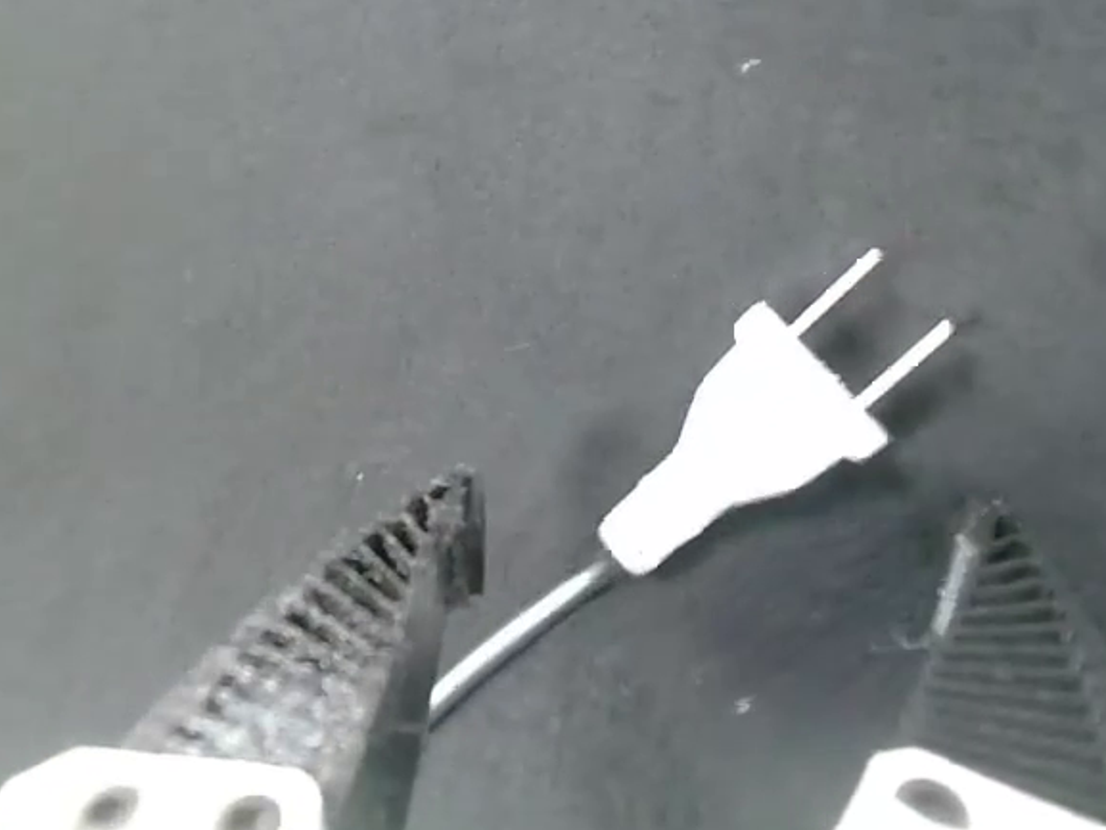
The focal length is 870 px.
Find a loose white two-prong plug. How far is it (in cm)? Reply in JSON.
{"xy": [752, 438], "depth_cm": 12.1}
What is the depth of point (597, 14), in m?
0.14
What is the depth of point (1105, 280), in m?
0.11
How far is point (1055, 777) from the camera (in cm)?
7.7
